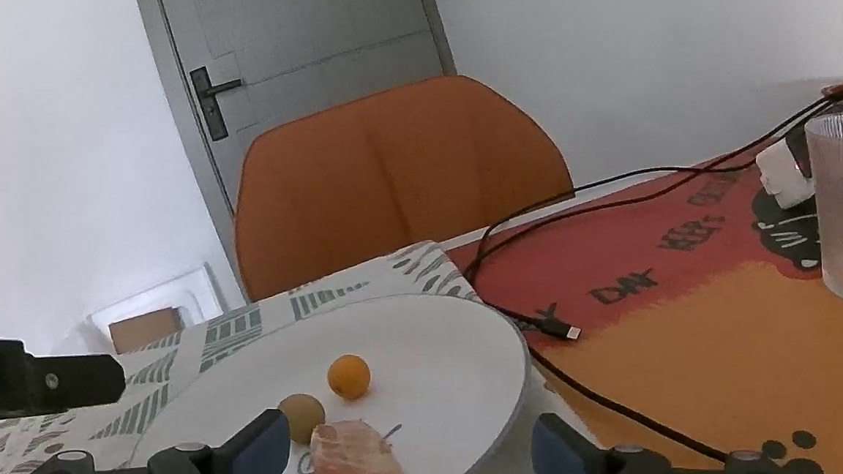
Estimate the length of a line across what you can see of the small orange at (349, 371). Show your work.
Actual span ≈ 2.7 cm
Edges: (349, 354), (349, 401)
Span in the image = 401 - 354 = 47 px
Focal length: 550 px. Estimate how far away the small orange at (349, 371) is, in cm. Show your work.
Depth = focal length * actual span / span in the image = 550 * 2.7 / 47 = 31.6 cm
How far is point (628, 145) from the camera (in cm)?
98.8
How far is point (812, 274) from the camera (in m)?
0.288
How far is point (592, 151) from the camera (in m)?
1.124
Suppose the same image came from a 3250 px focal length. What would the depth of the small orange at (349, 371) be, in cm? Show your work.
Depth = focal length * actual span / span in the image = 3250 * 2.7 / 47 = 186.7 cm
